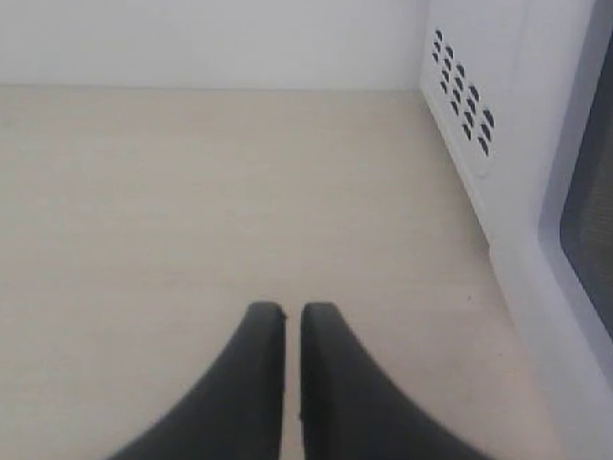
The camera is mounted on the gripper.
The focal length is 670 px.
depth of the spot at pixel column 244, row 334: 101 mm
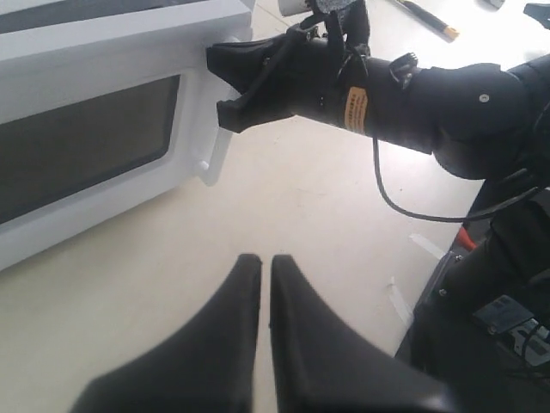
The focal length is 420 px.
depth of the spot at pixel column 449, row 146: 297 mm
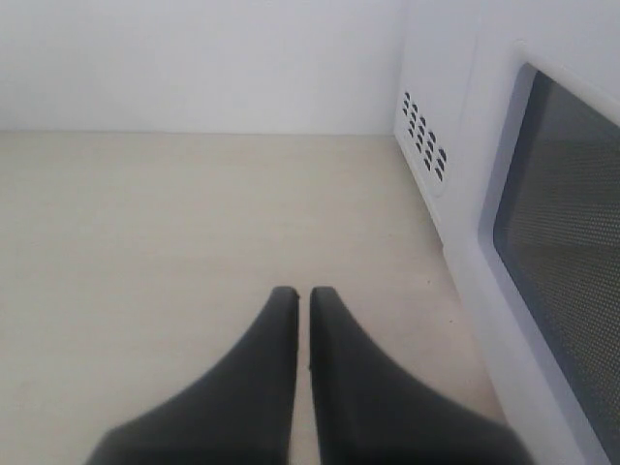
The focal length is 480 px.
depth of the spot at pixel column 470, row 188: 373 mm
